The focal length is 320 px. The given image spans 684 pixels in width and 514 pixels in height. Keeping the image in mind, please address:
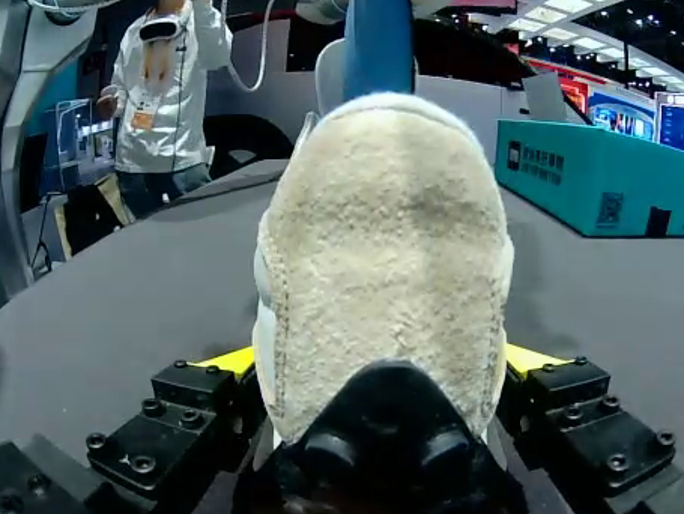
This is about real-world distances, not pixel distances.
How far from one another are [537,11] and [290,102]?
5081mm

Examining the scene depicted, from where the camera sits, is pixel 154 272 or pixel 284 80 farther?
pixel 284 80

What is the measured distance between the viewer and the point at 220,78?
2.33 meters

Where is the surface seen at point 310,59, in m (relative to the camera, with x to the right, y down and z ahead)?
(-0.299, -1.576, 2.213)

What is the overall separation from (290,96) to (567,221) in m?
2.44

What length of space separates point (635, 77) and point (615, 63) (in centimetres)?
53.2

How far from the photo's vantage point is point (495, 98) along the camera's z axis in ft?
7.05

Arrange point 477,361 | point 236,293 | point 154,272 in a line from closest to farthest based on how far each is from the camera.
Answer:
point 477,361, point 236,293, point 154,272

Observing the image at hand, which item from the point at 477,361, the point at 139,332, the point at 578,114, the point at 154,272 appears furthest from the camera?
the point at 578,114

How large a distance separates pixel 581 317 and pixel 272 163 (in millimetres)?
816

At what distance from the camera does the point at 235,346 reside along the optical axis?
0.18 meters

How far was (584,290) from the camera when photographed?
208 mm

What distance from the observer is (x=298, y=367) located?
2.69 inches

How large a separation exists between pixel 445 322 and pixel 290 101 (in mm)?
2628

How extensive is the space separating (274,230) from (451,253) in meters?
0.04

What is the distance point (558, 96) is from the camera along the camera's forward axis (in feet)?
1.91

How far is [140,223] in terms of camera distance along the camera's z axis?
1.268 ft

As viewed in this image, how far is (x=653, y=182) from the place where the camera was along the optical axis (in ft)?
0.87

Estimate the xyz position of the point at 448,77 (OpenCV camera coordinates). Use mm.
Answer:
(822, -1431, 2147)

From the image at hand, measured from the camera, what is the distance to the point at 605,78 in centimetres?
367.1

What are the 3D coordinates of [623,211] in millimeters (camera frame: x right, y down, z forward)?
(359, -52, 289)

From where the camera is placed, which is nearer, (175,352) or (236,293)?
(175,352)

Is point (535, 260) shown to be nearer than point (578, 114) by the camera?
Yes
